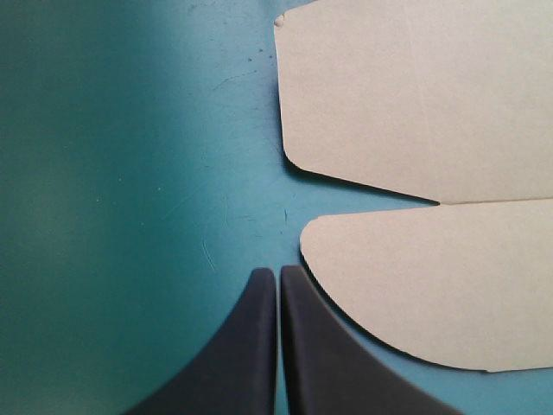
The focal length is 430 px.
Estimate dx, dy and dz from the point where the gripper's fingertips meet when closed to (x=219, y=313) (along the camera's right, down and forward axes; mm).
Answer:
(-31, 37, 112)

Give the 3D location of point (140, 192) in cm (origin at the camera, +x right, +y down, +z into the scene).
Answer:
(-8.2, 0.4, 26.5)

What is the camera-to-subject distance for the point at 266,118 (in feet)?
0.961

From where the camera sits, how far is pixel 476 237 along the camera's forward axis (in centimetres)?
25.4

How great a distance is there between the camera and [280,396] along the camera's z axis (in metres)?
0.209

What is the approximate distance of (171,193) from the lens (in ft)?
0.869

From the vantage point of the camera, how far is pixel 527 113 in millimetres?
296

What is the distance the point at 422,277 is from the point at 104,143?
0.700 ft

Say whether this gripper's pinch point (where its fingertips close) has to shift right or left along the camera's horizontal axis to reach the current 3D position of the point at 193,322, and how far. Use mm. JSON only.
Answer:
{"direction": "left", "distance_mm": 45}

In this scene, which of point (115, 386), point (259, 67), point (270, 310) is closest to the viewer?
point (270, 310)

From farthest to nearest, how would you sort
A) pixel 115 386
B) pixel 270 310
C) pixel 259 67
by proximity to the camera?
pixel 259 67
pixel 115 386
pixel 270 310

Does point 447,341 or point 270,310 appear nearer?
point 270,310

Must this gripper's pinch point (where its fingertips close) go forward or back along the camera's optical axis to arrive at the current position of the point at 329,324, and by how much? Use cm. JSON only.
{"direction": "back", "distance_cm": 3.5}

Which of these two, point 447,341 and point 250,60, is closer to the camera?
point 447,341

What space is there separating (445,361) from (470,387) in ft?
0.052

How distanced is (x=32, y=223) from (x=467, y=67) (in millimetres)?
310

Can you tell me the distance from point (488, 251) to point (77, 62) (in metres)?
0.302

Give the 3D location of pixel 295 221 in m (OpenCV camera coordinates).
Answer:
(0.013, 0.022, 0.257)

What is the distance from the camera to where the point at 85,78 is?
1.007 ft

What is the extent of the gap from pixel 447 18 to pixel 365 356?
33.3cm

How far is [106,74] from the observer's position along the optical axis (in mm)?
308

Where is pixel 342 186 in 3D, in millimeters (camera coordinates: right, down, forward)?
(43, 0, 269)

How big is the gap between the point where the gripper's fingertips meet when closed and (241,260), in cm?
12.8

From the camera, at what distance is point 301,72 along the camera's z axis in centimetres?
31.3

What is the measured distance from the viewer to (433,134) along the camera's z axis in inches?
11.35

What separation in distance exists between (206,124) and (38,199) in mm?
113

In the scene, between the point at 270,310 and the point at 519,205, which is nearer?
the point at 270,310
